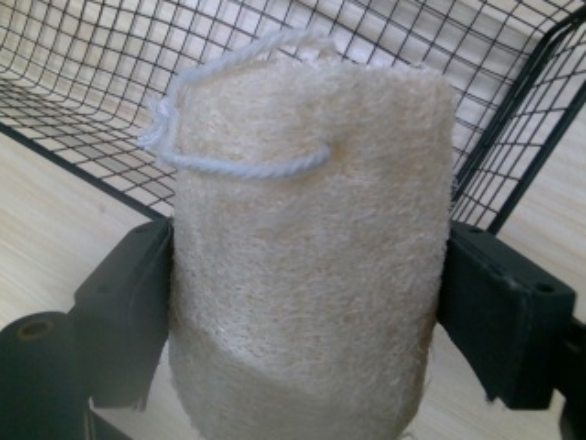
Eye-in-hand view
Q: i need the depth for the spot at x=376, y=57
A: 210mm
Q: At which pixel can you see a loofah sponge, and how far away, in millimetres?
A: x=310, y=228, 68mm
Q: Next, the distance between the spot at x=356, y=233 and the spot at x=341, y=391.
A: 31mm
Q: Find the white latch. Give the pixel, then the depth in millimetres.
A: not found
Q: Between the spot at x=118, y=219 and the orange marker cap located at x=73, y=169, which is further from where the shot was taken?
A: not visible
